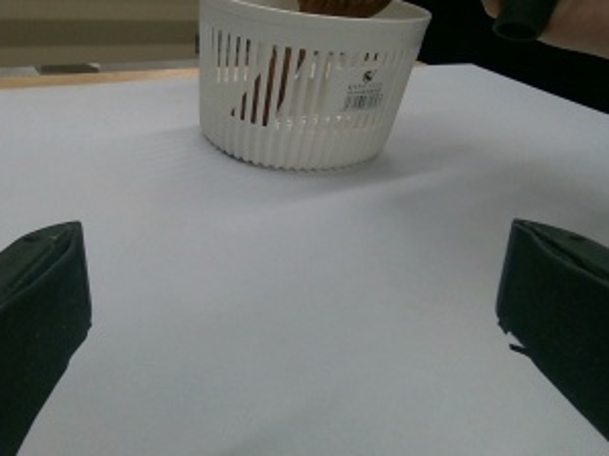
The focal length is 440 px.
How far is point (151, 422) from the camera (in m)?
0.147
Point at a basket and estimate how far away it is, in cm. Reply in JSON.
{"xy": [302, 110], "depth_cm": 27.4}
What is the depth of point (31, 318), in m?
0.068
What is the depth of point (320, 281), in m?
0.213
